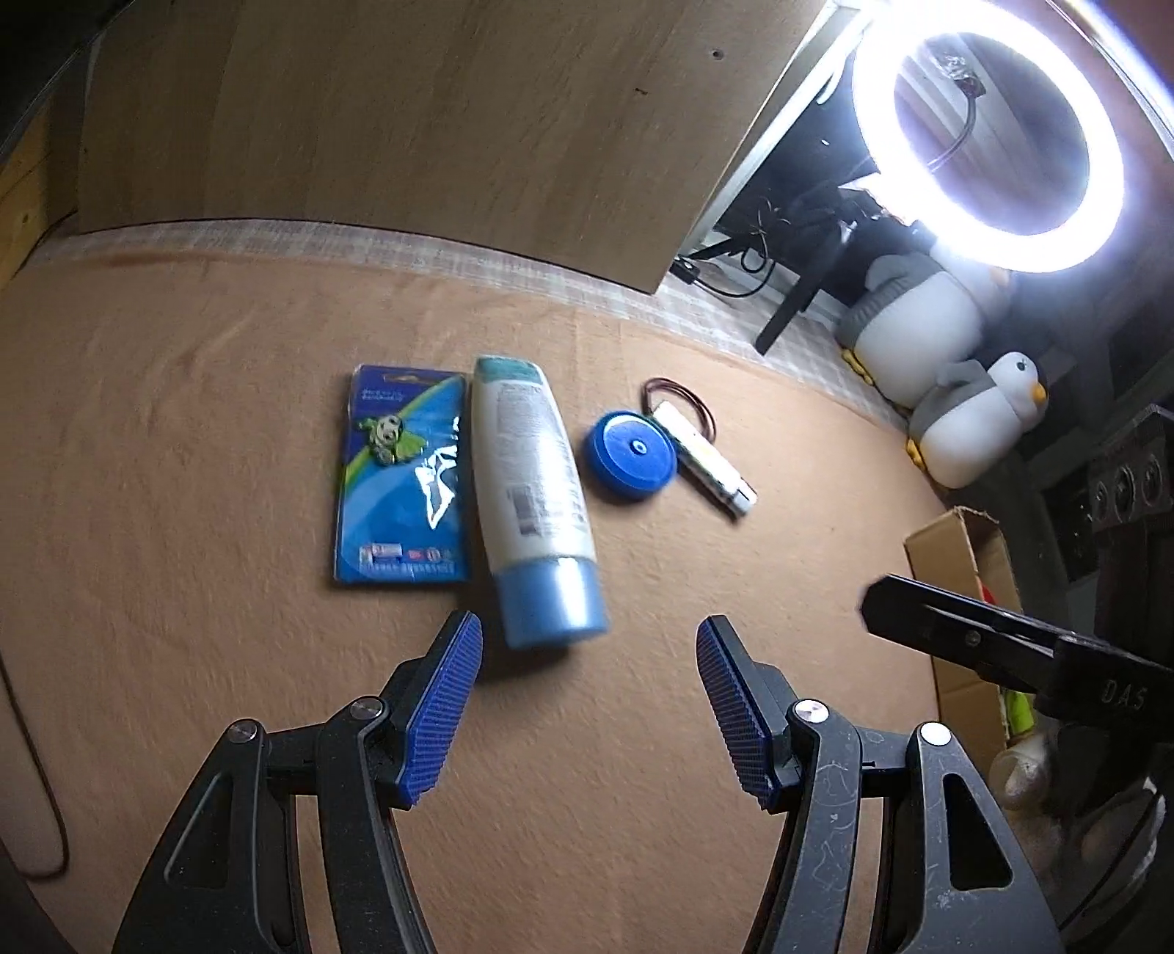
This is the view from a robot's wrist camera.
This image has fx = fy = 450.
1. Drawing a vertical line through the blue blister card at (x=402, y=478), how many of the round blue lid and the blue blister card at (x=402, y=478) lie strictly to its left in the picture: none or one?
None.
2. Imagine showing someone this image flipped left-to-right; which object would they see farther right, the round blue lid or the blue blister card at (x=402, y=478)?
The blue blister card.
